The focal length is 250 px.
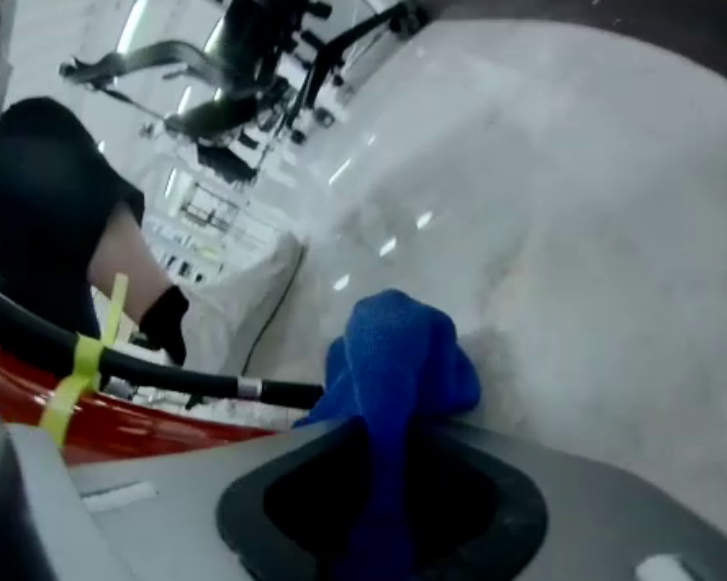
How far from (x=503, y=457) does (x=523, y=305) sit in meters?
0.080

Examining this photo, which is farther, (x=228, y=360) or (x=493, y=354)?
(x=228, y=360)

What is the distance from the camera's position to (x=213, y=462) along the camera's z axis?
0.191 ft

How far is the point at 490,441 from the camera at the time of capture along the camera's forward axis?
0.069m

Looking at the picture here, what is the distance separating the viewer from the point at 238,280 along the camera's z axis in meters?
0.356

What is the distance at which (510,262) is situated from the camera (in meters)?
0.126

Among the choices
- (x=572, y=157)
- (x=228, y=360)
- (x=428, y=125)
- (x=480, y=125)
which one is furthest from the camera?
(x=228, y=360)

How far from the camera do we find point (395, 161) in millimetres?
265

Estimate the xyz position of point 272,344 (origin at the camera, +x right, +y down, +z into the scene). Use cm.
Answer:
(-12.7, 7.4, 33.3)

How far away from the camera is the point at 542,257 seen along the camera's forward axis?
0.112m

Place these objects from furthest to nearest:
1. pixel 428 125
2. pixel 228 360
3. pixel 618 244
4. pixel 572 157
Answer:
pixel 228 360, pixel 428 125, pixel 572 157, pixel 618 244

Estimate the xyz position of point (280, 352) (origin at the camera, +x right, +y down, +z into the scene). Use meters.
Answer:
(-0.106, 0.078, 0.306)

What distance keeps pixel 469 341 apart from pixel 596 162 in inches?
5.23

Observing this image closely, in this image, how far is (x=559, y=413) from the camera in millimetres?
80

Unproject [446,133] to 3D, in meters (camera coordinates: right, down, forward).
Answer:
(0.079, -0.158, 0.215)

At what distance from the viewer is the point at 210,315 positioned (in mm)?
328

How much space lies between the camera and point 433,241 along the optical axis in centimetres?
18.0

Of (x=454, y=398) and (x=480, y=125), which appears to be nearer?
(x=454, y=398)

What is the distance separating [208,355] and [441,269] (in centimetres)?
33.3

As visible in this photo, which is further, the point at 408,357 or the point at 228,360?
the point at 228,360

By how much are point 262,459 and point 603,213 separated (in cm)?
18.0

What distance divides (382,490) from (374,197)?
0.864 feet

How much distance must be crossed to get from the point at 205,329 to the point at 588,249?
0.411m
